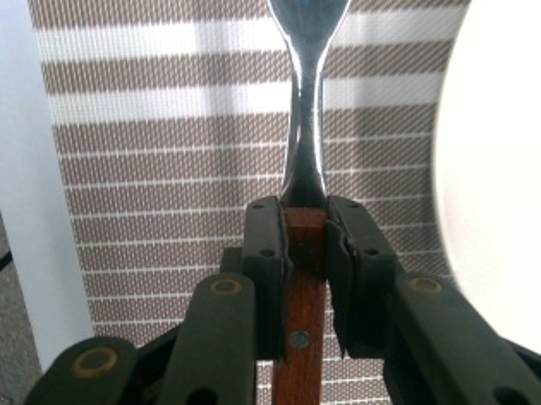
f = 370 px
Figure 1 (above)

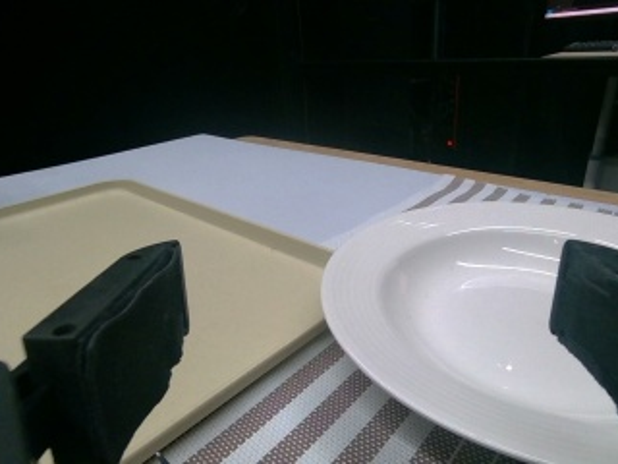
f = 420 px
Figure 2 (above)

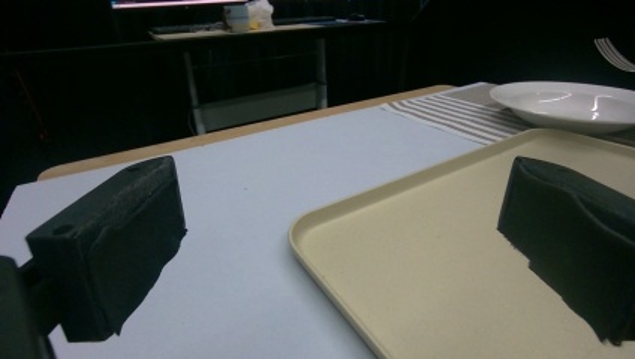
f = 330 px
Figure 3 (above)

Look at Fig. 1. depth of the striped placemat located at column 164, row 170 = 150 millimeters
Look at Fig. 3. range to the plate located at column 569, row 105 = 495 millimeters
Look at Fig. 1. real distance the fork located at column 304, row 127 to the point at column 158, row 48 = 79 millimeters
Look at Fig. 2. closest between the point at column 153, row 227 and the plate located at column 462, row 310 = the plate located at column 462, row 310
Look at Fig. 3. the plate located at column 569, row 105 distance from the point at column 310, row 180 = 438 millimeters
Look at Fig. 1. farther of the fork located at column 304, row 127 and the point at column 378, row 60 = the point at column 378, row 60
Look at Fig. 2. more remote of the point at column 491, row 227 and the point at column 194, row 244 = the point at column 194, row 244
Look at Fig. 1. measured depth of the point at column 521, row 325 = 155 millimeters
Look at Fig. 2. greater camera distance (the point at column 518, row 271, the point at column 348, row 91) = the point at column 348, row 91
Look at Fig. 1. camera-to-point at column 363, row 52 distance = 140 millimeters
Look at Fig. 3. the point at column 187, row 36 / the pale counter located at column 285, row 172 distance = 1000 millimeters
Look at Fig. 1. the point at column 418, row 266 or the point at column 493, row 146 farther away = the point at column 418, row 266
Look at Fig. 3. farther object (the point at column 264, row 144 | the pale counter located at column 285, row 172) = the point at column 264, row 144
